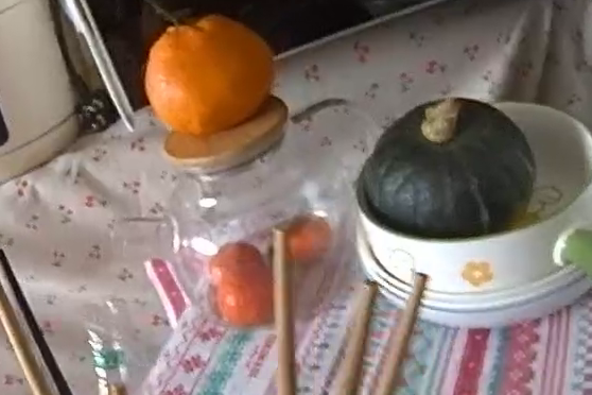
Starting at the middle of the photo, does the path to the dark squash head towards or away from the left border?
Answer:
away from
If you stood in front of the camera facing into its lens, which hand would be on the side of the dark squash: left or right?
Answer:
left
